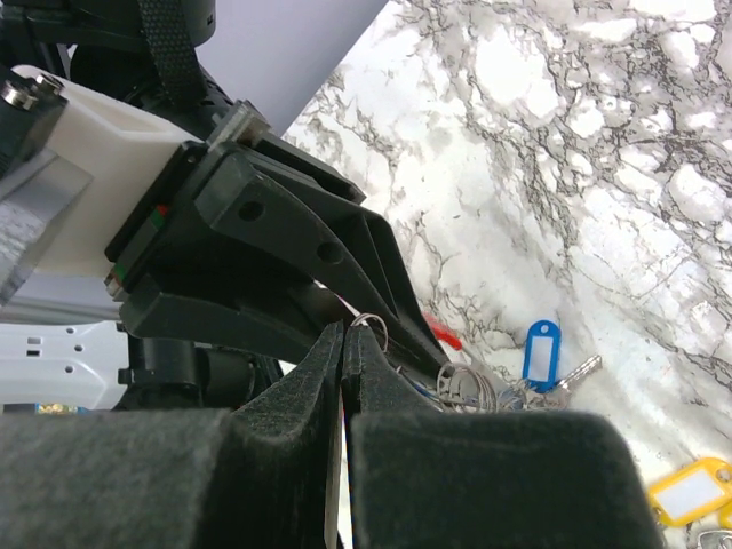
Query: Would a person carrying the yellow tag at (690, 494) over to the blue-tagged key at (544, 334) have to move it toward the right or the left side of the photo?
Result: Left
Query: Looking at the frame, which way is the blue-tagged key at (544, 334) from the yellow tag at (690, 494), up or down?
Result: Up
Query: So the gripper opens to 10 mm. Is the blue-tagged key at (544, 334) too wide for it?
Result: Yes
